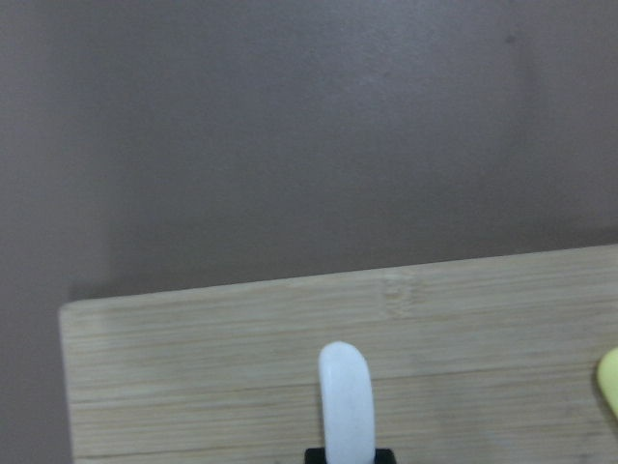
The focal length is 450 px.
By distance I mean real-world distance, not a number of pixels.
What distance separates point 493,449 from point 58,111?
9.42 inches

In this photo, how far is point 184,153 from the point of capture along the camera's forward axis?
0.671 feet

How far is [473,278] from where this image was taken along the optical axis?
0.176 meters

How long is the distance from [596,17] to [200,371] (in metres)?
0.226

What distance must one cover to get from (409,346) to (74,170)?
0.556 ft

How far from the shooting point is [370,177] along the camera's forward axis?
7.75 inches

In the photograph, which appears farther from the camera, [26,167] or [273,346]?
[26,167]

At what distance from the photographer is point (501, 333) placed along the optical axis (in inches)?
6.84

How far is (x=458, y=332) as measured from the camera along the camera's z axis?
175 mm

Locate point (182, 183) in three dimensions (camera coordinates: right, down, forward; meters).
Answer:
(-0.058, -0.022, 0.204)

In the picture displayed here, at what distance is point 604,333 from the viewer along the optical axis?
0.170 meters

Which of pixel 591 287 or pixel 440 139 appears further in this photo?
pixel 440 139

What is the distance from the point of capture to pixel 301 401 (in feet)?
0.589

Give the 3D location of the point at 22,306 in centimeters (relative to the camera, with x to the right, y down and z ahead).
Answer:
(-13.4, 3.6, 20.7)

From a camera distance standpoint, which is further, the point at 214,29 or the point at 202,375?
the point at 214,29

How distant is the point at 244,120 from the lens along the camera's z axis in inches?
7.98

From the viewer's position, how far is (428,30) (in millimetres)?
197

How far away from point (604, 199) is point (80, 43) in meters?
0.246

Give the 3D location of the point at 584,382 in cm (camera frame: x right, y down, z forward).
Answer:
(10.5, 5.8, 17.0)

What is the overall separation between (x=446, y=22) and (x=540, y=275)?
0.115 m
